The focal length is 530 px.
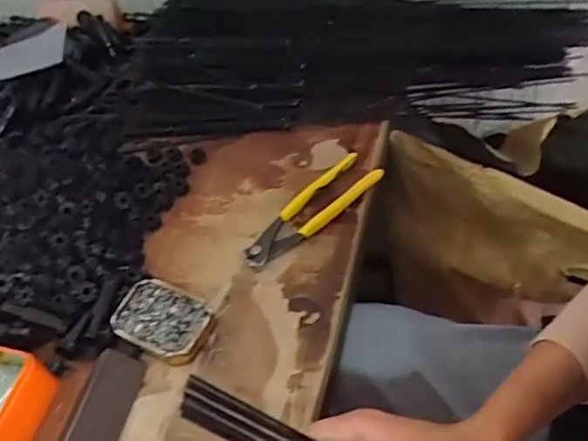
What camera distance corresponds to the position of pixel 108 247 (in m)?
0.531

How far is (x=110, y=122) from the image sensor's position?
25.63 inches

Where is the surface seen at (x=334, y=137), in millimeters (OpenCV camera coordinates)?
(46, -94, 600)

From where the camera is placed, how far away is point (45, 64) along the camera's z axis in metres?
0.708

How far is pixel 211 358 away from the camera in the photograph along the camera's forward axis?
46.4cm

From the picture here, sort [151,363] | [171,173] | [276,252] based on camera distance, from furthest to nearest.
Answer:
[171,173]
[276,252]
[151,363]

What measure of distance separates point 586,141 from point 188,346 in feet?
1.895

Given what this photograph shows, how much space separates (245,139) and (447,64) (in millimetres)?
237

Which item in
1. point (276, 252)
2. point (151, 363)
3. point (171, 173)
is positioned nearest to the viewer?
point (151, 363)

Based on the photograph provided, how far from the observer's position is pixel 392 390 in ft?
1.598

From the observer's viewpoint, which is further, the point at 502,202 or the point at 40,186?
the point at 502,202

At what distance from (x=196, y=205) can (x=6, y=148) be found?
255mm

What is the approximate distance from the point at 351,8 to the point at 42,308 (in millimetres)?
458

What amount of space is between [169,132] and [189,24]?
17.9cm

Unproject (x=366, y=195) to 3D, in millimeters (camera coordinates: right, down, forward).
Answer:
(75, -26, 547)

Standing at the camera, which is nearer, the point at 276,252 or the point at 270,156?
the point at 276,252

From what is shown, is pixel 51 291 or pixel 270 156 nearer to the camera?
pixel 51 291

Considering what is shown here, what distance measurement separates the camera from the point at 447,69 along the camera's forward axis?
581 millimetres

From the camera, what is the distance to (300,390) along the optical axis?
1.416ft

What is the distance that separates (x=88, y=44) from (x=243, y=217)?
1.192 feet

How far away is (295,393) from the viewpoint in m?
0.433

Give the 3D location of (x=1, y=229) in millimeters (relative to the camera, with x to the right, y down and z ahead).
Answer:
(-293, 9, 534)

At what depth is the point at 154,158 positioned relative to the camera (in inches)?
24.39
